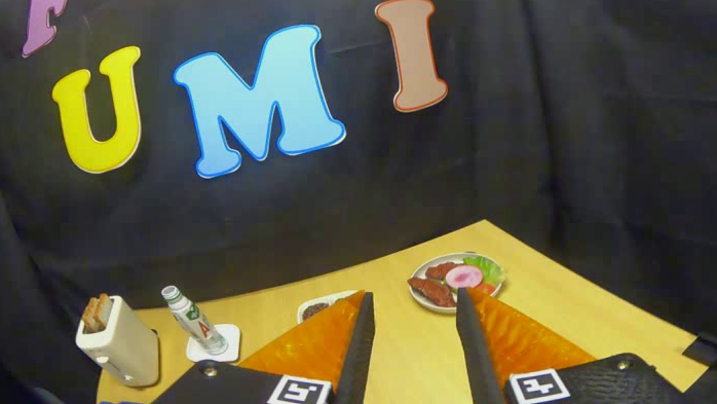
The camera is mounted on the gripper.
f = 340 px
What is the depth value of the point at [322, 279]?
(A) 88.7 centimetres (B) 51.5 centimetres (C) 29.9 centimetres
(A) 88.7 centimetres
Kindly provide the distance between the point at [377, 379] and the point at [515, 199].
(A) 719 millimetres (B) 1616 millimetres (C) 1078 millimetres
(A) 719 millimetres
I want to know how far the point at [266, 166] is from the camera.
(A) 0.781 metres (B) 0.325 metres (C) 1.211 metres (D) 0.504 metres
(A) 0.781 metres
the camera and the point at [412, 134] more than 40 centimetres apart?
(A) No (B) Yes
(B) Yes
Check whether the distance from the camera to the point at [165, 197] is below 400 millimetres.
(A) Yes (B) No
(B) No
